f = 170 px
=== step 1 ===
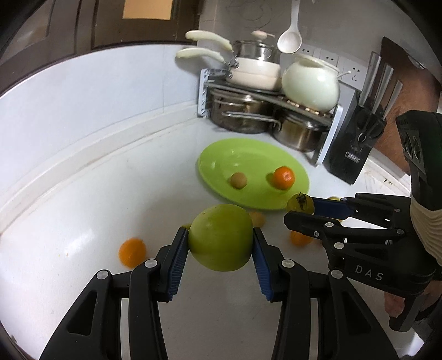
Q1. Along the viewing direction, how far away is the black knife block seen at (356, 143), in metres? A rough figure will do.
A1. 0.30

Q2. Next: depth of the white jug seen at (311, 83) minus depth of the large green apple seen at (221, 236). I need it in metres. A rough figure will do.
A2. 0.18

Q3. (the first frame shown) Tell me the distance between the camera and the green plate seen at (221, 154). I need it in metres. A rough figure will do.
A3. 0.35

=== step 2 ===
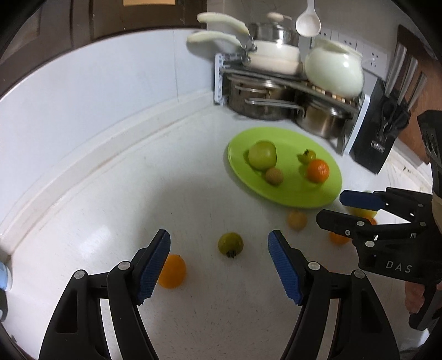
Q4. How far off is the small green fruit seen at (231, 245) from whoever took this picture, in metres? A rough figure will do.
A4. 0.17

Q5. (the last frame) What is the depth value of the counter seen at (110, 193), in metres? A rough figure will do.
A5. 0.25

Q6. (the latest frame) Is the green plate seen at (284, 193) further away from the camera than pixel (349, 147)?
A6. No

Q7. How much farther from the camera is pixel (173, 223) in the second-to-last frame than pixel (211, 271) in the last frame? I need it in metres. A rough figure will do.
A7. 0.05

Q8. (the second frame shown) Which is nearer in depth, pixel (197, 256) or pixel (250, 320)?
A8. pixel (250, 320)

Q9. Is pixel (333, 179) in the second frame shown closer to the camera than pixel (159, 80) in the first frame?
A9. Yes

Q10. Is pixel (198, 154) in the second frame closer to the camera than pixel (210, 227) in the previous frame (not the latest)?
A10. No

